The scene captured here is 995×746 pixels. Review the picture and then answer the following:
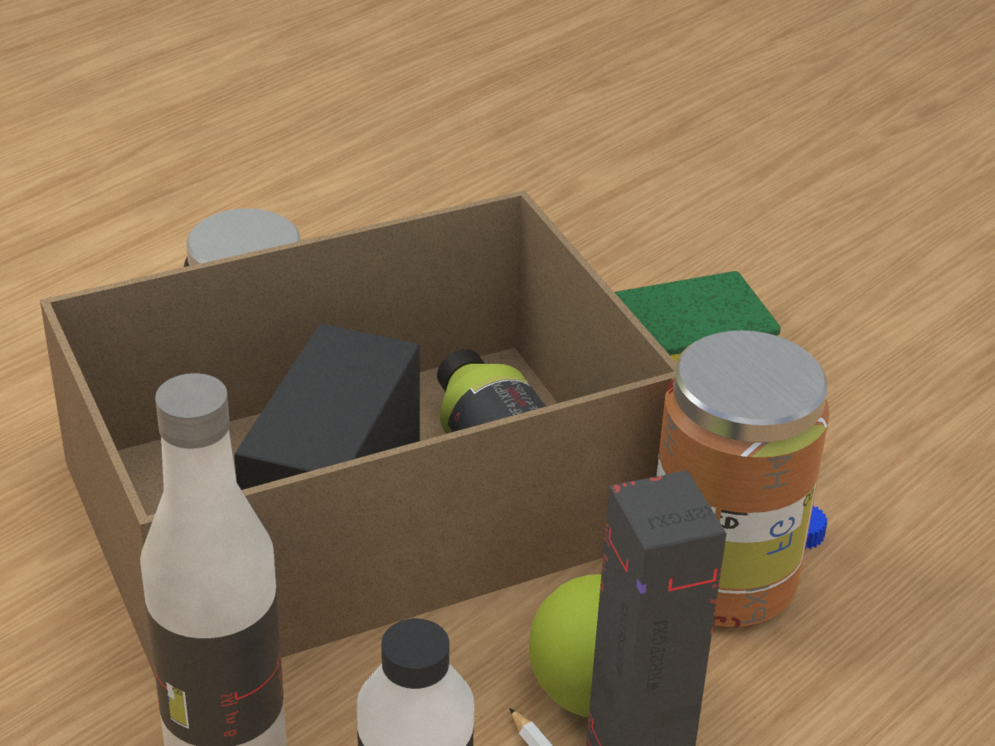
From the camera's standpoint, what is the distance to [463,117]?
1403 millimetres

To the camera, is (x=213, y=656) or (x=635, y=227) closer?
(x=213, y=656)

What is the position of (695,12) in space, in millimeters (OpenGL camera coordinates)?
(174, 317, -1560)

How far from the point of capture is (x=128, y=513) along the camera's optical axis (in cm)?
87.7

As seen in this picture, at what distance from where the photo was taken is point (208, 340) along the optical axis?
1052 mm

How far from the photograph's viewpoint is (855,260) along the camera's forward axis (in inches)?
49.58

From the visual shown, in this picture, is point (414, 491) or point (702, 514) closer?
point (702, 514)

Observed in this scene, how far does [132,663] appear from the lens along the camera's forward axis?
940 millimetres

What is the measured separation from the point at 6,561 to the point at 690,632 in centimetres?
41.5

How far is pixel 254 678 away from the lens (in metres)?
0.827

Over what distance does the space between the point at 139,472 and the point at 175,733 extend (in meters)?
0.242

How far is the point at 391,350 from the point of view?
101.5cm

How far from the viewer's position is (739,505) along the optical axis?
0.911 meters

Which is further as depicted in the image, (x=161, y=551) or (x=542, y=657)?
(x=542, y=657)

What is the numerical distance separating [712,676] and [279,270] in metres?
0.343

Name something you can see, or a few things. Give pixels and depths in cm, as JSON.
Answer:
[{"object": "jar", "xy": [749, 458], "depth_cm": 89.1}]

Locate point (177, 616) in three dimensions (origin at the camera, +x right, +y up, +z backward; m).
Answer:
(-0.143, -0.109, -0.793)

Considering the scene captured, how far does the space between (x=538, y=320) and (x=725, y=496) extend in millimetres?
244
